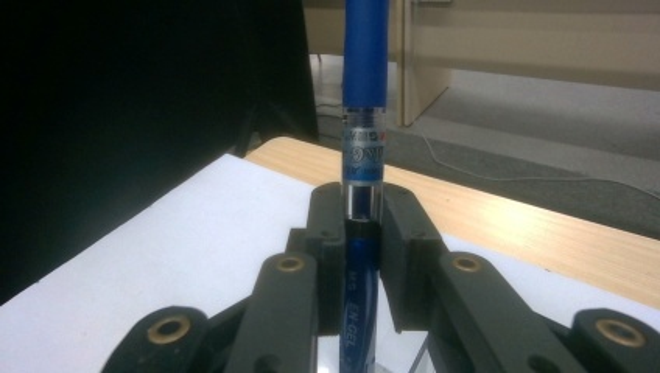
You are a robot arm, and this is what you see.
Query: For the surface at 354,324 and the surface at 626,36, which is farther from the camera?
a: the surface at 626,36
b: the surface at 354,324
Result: a
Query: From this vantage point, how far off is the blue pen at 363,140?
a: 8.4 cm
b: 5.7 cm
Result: a
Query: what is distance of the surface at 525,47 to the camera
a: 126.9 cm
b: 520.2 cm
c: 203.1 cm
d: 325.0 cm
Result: a
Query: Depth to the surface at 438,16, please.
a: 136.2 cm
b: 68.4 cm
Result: a
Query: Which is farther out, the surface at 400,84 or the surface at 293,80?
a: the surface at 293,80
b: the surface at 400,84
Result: b
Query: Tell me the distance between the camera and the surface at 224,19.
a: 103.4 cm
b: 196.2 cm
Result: a
